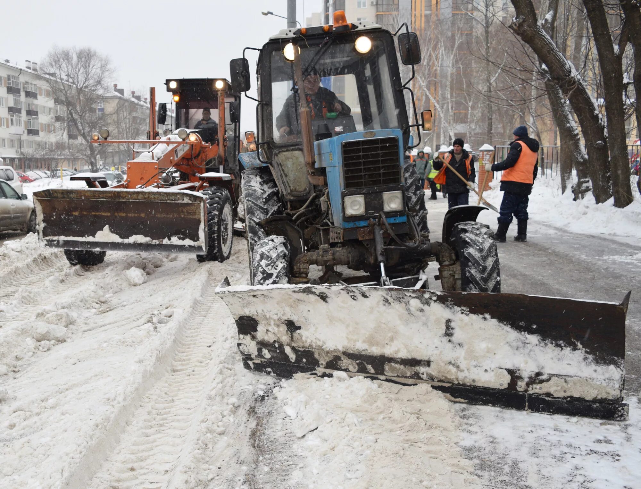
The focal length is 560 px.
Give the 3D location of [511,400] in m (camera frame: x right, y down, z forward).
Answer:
(1.19, 0.98, 3.52)

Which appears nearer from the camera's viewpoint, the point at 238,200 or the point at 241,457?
the point at 241,457

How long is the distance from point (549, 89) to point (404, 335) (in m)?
10.7

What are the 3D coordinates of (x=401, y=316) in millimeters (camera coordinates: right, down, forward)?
(517, 465, 3621)

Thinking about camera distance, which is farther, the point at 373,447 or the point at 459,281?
the point at 459,281

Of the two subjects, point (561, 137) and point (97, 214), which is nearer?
point (97, 214)

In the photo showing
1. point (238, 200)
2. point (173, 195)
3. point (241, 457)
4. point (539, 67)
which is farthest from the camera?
point (539, 67)

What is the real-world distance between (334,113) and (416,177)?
1.05m

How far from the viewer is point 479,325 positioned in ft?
11.5

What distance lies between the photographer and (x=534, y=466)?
2.95 m

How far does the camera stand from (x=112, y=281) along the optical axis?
7117mm

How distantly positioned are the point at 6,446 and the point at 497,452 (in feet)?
8.82

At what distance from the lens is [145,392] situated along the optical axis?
380 cm

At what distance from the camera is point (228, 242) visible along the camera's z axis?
8375 millimetres

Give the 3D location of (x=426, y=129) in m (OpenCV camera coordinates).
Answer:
(0.98, -1.06, 5.22)

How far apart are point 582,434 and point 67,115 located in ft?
206

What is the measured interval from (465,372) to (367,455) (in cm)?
94

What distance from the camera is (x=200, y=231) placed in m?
6.88

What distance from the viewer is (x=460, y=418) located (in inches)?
136

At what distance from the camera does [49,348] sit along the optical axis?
478 centimetres

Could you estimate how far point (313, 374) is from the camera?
12.9 ft

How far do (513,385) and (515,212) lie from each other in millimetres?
6624

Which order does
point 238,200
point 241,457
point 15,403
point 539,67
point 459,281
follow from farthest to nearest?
1. point 539,67
2. point 238,200
3. point 459,281
4. point 15,403
5. point 241,457
